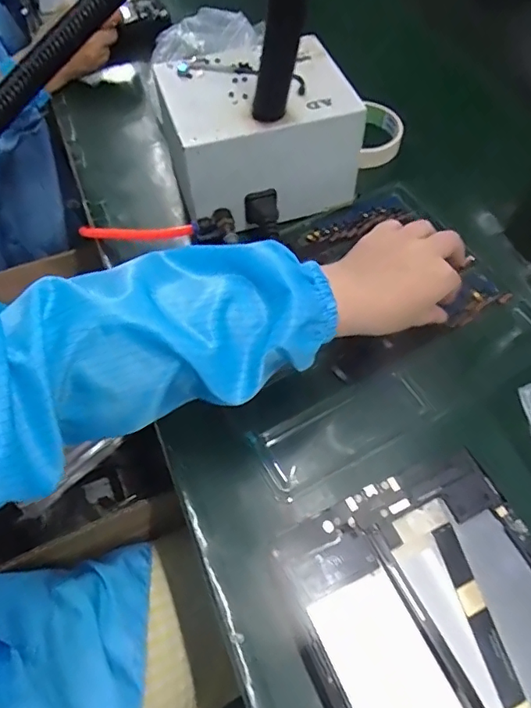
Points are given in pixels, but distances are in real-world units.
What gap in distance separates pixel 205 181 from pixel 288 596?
321 mm

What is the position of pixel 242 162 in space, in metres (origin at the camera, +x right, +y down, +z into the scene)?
(-0.019, -0.158, 0.429)

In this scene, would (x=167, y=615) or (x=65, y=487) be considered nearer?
(x=167, y=615)

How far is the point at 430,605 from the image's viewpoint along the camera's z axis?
0.300 metres

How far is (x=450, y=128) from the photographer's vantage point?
5.463 ft

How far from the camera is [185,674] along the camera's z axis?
0.496 meters

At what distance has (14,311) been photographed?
0.289 metres

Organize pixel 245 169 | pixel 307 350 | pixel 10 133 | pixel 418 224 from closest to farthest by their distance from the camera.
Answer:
pixel 307 350 → pixel 418 224 → pixel 245 169 → pixel 10 133

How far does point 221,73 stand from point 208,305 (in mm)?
256

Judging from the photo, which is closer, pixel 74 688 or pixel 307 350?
pixel 307 350

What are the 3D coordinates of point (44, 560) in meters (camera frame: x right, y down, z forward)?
(-0.222, 0.207, 0.518)

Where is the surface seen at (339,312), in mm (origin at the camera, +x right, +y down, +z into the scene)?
(49, -27, 345)

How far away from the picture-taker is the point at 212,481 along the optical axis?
1.215ft

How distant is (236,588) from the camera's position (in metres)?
0.330

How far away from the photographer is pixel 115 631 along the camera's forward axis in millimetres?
473

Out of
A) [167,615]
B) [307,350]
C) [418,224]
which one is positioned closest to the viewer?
[307,350]

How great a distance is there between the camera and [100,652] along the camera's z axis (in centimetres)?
45.2

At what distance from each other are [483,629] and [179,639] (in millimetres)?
328

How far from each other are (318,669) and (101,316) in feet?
0.751

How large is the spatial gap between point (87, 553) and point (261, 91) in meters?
0.477

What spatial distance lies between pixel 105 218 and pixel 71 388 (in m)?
0.281

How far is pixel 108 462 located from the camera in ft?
2.246

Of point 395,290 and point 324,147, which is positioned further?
point 324,147
